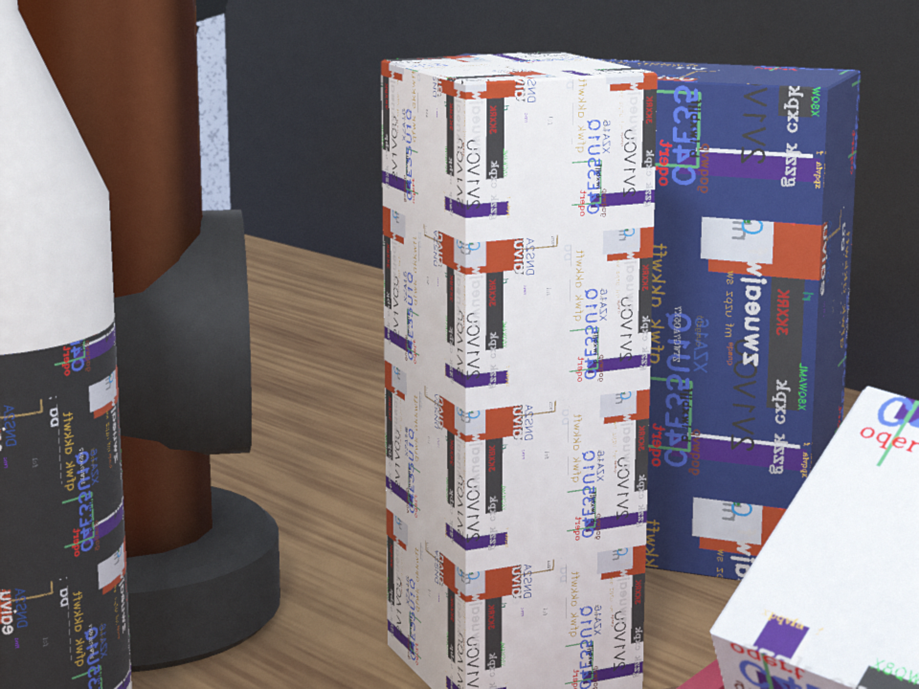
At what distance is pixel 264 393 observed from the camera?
1.025 meters

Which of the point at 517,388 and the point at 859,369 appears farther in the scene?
the point at 859,369

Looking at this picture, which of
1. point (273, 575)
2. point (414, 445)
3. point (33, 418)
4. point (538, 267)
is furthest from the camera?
point (273, 575)

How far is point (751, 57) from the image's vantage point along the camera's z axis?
1.172 m

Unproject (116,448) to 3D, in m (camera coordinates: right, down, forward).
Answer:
(-0.098, 0.030, 0.556)

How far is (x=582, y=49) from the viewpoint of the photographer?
1.280 meters

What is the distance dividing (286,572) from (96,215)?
27.4 cm

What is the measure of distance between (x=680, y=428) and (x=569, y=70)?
7.55 inches

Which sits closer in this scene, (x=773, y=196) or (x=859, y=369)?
(x=773, y=196)

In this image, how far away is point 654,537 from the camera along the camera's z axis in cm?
77.4

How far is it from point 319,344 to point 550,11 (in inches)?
12.40

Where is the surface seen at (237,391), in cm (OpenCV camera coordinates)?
(-7.7, 1.6, 67.5)

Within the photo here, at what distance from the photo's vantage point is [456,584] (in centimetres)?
63.5

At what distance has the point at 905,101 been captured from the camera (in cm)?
109.4

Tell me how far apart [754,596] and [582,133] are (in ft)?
0.948

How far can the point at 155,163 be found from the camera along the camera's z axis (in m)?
0.654

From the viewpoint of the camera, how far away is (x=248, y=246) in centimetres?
139.7
